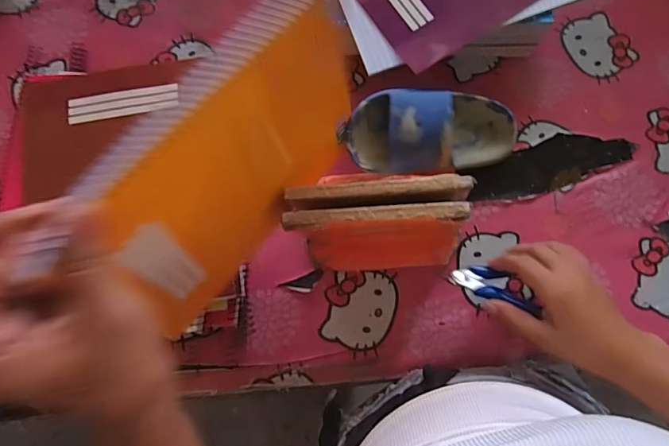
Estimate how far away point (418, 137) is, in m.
0.411
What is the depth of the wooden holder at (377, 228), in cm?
41.4
